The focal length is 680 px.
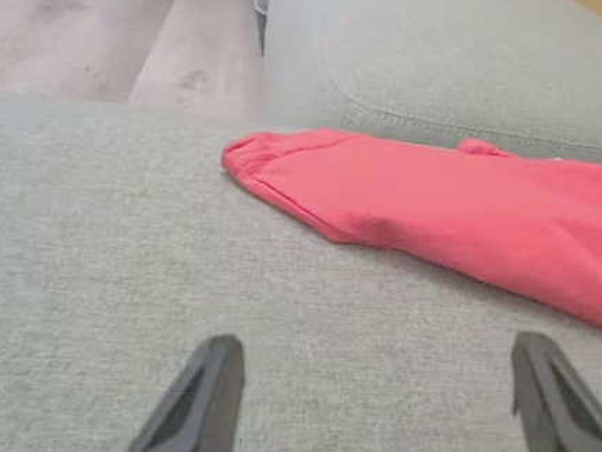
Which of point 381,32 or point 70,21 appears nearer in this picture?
point 381,32

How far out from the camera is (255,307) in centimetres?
22.9

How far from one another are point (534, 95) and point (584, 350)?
1.486ft

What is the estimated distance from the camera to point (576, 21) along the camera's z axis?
3.105ft

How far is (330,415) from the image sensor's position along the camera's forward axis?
0.626 feet

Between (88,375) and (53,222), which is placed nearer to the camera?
(88,375)

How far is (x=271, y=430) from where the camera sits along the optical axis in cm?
18.3

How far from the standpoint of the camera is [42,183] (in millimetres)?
287

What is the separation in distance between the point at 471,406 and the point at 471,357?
0.074ft

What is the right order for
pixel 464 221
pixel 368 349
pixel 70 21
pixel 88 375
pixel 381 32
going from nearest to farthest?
pixel 88 375, pixel 368 349, pixel 464 221, pixel 381 32, pixel 70 21

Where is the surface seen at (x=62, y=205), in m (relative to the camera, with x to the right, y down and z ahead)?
(-0.090, -0.007, 0.272)

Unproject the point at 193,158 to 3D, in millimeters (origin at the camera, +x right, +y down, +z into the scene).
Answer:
(-49, -31, 331)

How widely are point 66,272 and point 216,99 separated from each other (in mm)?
1291

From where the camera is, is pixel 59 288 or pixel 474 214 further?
pixel 474 214

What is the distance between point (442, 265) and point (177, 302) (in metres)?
0.102

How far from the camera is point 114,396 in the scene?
188 millimetres

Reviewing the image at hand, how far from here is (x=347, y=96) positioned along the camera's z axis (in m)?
0.615

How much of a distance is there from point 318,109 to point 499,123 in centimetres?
16.4

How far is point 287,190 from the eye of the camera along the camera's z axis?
0.293 metres

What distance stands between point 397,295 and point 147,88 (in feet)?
4.317

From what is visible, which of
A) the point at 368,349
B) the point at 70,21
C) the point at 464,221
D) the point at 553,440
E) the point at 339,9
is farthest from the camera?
the point at 70,21

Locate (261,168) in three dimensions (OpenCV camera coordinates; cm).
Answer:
(-1.7, -2.5, 31.2)

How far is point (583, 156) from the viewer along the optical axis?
0.605m
